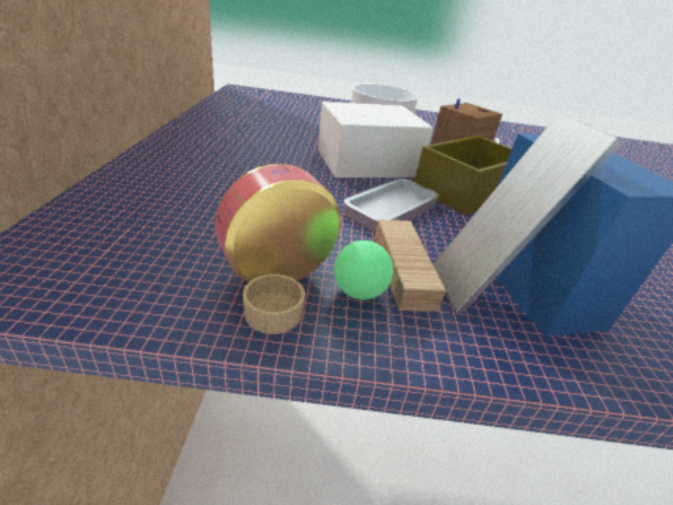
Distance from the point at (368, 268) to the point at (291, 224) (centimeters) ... 6
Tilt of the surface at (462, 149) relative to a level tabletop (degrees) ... 90
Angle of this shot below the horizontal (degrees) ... 34
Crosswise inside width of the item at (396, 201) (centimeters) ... 4
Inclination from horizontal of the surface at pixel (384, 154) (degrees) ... 90
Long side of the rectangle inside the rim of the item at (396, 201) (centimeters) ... 10
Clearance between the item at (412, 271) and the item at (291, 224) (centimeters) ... 5
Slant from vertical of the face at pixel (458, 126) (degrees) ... 0
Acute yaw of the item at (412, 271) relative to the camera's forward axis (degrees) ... 10
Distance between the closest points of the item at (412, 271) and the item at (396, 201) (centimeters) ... 1
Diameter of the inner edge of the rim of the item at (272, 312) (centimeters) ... 4
